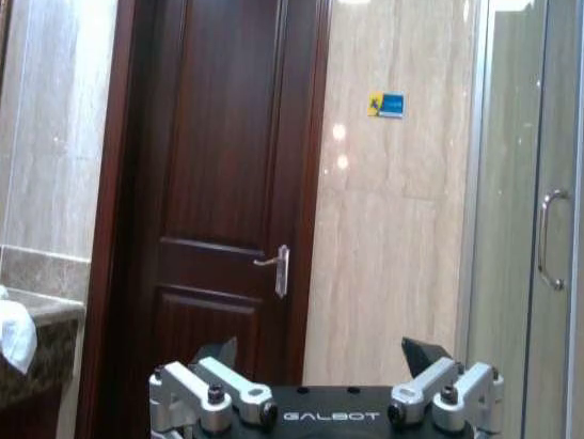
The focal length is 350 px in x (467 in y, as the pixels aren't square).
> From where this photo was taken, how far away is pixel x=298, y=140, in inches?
52.6 in.
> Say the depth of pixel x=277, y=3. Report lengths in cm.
139.0 cm.
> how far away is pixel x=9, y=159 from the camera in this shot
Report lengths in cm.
138.9 cm.
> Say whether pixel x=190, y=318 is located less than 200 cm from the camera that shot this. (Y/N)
Y.
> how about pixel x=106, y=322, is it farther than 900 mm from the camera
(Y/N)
Y.
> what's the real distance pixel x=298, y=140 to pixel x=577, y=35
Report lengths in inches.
33.2 in.
